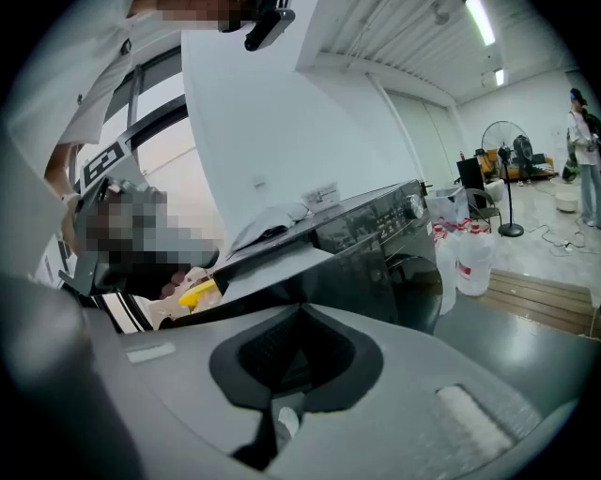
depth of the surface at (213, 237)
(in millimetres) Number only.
1284
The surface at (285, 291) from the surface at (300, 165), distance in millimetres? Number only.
1176
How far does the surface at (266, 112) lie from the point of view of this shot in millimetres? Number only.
993
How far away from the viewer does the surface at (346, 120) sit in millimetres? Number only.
1171
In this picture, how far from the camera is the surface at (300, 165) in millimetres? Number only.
1106
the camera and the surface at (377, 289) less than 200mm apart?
Yep.
